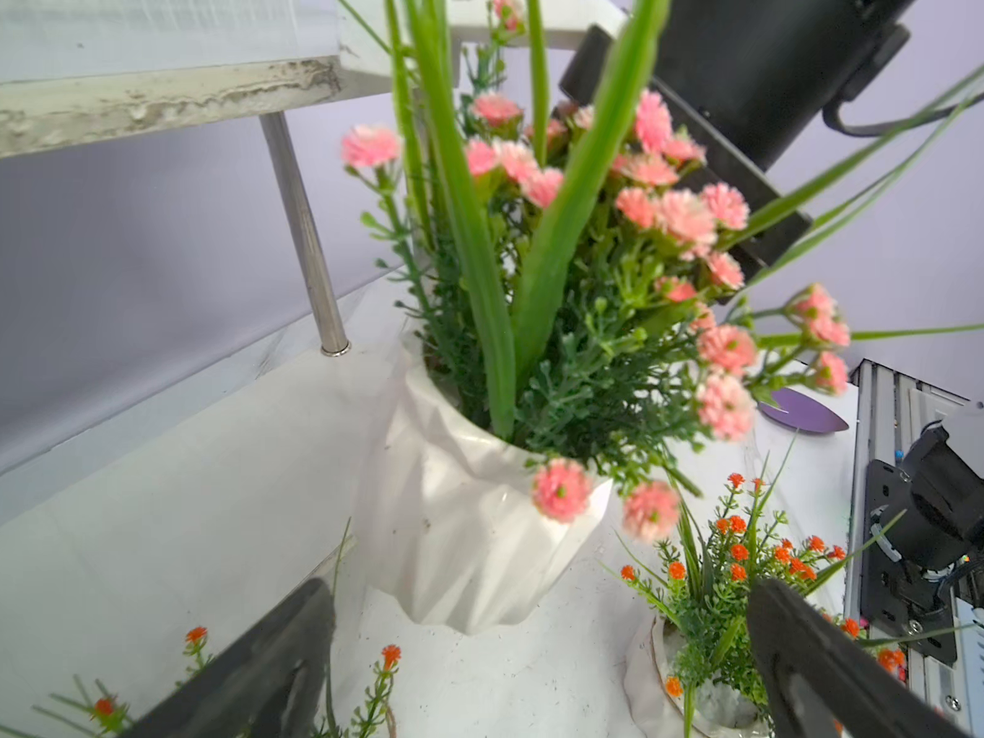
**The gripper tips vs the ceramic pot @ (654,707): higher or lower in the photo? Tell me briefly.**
The gripper tips are higher in the photo.

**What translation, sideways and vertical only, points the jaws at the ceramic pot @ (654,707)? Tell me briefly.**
Just 7 centimetres right and 23 centimetres down.

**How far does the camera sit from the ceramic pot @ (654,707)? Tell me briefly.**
Maybe 28 centimetres.

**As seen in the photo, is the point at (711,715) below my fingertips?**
Yes.

